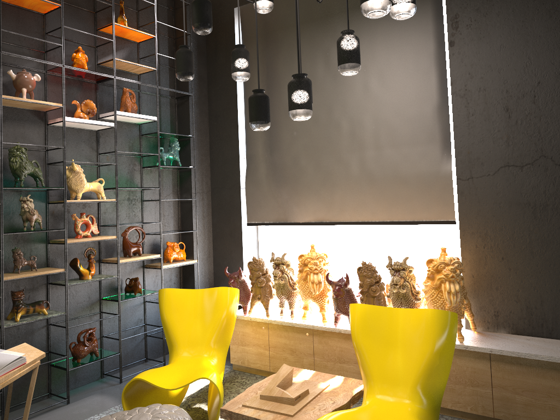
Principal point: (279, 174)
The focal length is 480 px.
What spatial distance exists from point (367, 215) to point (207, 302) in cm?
161

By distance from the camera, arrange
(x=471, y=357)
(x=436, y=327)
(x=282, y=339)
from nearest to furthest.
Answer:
(x=436, y=327)
(x=471, y=357)
(x=282, y=339)

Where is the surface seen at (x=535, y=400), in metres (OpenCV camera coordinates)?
(1.60, 1.42, 3.04)

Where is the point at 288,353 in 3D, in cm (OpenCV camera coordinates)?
(7, 152, 410)

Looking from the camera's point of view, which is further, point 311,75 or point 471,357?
point 311,75

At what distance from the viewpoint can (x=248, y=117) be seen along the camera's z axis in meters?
5.21

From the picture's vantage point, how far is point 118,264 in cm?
431

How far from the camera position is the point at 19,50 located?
3988mm

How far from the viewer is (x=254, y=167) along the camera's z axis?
5.14 meters

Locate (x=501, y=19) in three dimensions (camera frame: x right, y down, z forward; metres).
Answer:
(1.63, -1.15, 3.57)

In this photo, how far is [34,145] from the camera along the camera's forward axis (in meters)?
3.76

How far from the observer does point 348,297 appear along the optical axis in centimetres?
376

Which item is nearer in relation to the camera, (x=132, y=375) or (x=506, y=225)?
(x=506, y=225)

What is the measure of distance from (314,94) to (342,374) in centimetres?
254

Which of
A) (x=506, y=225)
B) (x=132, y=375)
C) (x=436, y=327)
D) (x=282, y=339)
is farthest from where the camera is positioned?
(x=132, y=375)

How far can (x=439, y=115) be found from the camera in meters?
4.04

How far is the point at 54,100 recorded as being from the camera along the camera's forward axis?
421 cm

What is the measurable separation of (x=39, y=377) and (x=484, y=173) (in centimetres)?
388

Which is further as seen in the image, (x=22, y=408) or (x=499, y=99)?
(x=22, y=408)

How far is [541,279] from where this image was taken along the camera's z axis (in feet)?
11.1

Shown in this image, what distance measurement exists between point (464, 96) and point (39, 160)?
11.4 feet

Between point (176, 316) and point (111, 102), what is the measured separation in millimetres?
2185

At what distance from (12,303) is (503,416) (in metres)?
3.57
